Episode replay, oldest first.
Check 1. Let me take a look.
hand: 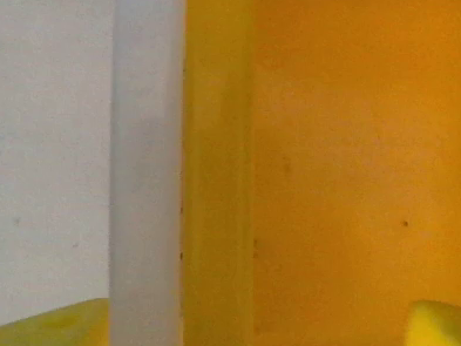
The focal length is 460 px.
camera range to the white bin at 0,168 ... 5.7in
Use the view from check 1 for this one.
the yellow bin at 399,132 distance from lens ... 5.5in
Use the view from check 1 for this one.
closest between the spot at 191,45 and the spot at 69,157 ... the spot at 191,45
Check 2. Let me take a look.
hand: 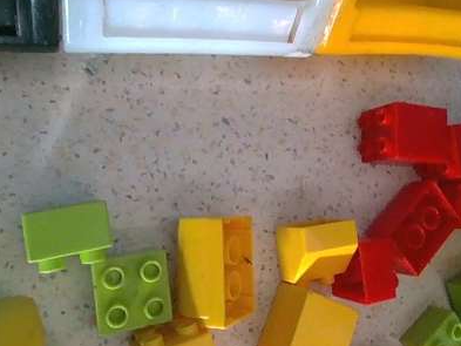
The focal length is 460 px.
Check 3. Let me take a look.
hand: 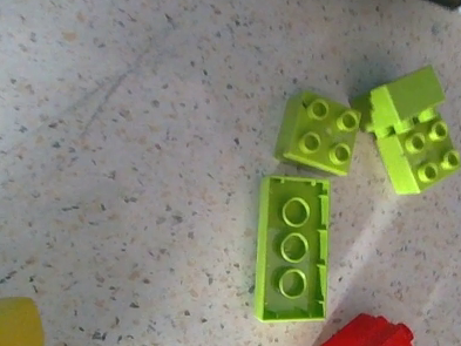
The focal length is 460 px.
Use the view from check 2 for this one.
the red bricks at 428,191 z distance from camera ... 10.2in
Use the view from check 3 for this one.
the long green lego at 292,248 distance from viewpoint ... 8.2in
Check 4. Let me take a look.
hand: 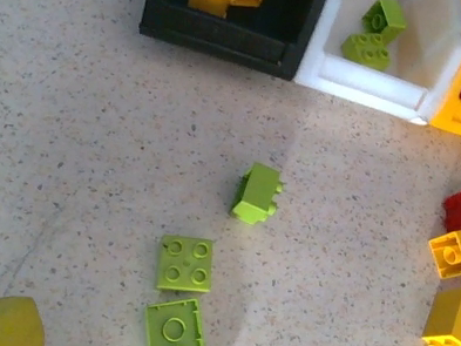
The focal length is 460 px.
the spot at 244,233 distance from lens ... 12.6in
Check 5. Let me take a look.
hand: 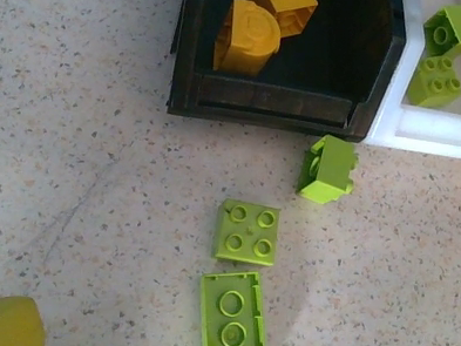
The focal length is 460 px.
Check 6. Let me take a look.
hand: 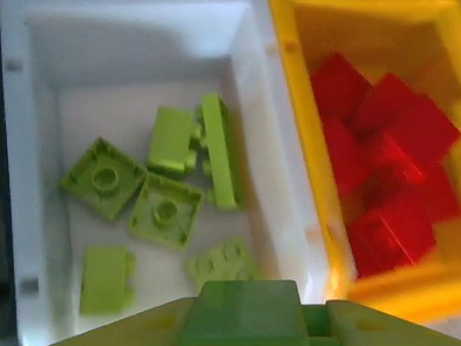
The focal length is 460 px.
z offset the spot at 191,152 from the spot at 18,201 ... 2.7in
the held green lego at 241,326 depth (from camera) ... 2.8in
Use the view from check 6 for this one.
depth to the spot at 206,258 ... 9.4in
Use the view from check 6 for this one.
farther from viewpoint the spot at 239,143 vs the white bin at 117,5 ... the spot at 239,143
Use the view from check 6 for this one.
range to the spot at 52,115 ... 9.5in
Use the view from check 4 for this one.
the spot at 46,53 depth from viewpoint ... 12.9in
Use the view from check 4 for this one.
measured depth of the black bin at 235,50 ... 12.9in
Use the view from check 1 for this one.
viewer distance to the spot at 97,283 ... 5.7in
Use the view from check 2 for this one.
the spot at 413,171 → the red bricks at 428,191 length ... 1.1in
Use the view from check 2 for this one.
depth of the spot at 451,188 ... 10.5in
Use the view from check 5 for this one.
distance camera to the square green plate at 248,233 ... 9.8in
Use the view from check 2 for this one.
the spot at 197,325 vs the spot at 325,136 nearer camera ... the spot at 197,325
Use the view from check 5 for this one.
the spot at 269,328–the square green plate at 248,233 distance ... 2.2in
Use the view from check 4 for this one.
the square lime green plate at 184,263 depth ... 11.1in
